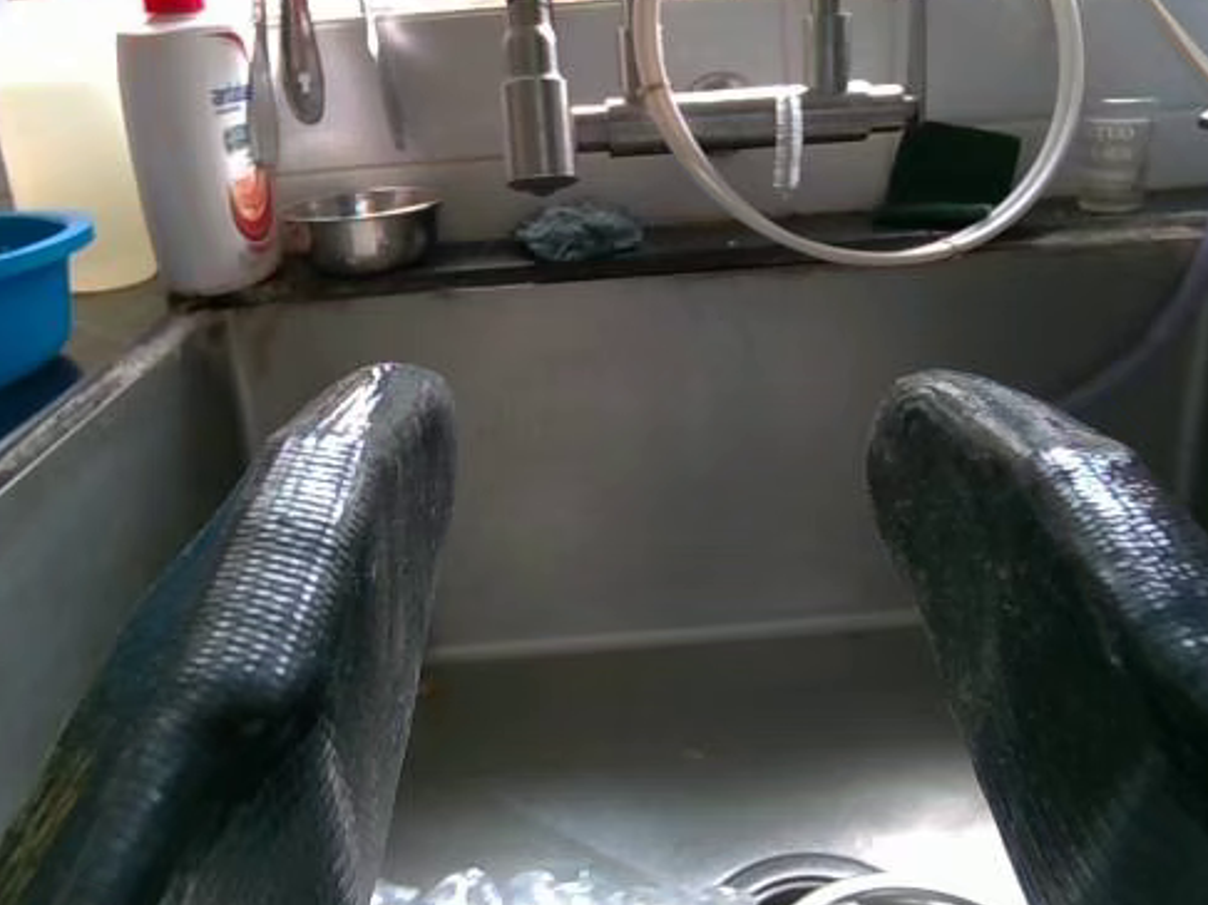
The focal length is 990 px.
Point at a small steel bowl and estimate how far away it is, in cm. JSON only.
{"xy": [371, 232], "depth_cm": 51.7}
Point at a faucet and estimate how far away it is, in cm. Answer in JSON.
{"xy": [734, 120], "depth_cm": 51.0}
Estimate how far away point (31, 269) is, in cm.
38.1
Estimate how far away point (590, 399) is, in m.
0.540
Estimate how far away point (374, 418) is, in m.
0.081
